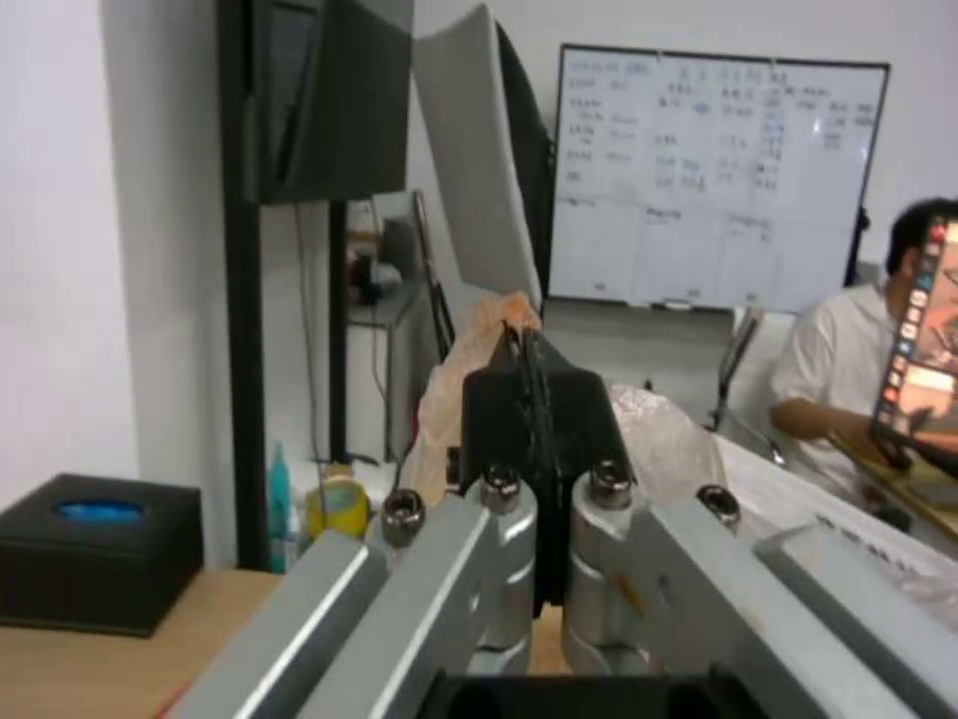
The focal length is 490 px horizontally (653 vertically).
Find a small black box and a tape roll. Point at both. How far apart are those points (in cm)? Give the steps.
Small black box: at (75, 572), depth: about 57.1 cm
Tape roll: at (347, 505), depth: about 101.5 cm
Offset across the image: about 20.6 cm
Depth offset = 101.5 - 57.1 = 44.4 cm
Total distance = sqrt(offset across the image^2 + depth offset^2) = sqrt(20.6^2 + 44.4^2) = 48.9 cm
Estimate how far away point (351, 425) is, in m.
1.794
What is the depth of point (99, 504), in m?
0.641
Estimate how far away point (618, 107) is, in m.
2.354
